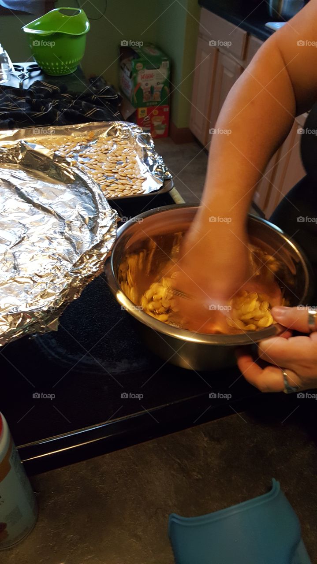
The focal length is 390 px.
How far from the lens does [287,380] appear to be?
1.73 ft

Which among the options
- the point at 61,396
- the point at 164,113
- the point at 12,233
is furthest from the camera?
the point at 164,113

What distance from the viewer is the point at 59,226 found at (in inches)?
28.3

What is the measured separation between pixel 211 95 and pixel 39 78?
3.66 ft

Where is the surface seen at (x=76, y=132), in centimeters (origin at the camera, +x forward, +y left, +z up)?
(116, 24, 44)

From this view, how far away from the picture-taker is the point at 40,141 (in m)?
1.10

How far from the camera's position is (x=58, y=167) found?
0.85 m

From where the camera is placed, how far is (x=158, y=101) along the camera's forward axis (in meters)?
2.53

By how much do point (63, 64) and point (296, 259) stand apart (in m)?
1.26

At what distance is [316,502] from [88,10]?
270 cm

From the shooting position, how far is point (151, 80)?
2422 mm

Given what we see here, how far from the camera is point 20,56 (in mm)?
2416

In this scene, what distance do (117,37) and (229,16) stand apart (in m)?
0.93

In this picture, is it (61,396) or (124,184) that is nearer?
(61,396)

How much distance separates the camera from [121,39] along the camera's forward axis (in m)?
2.51

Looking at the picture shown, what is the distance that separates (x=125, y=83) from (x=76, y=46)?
1.21 m

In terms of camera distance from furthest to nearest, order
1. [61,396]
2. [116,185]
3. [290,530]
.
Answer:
1. [116,185]
2. [61,396]
3. [290,530]

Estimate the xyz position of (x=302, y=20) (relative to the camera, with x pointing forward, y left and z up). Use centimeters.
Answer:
(59, -21, 39)

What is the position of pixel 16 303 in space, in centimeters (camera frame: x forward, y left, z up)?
(54, 19, -3)

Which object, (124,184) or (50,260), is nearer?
(50,260)

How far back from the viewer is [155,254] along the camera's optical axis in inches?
28.8

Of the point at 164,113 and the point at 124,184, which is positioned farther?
the point at 164,113

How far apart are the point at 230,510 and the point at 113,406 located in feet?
0.70
